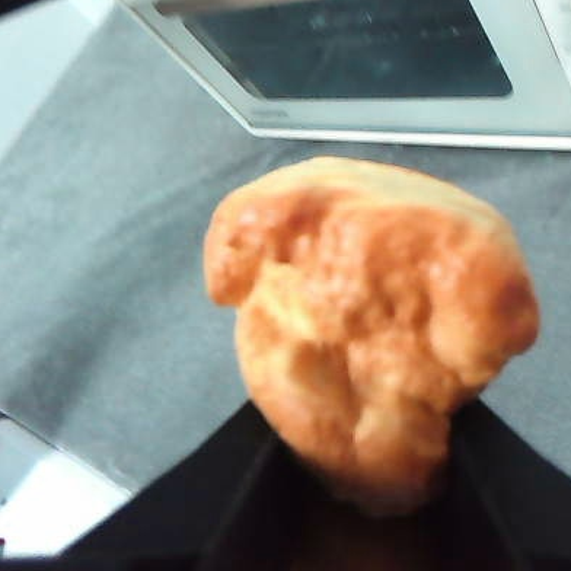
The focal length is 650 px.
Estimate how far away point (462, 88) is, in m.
0.394
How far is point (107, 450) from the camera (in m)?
0.487
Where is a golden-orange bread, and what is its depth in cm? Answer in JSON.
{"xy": [379, 286], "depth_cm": 8.4}
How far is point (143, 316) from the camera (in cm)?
54.9
